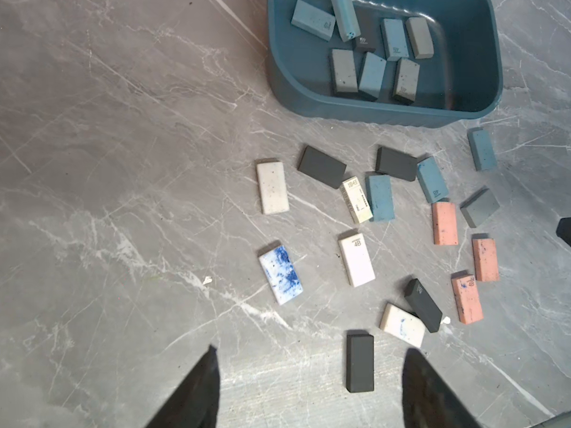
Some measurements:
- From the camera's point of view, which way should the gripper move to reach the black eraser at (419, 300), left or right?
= right
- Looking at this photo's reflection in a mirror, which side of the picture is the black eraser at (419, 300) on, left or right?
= left
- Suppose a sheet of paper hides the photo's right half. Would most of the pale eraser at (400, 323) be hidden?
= yes
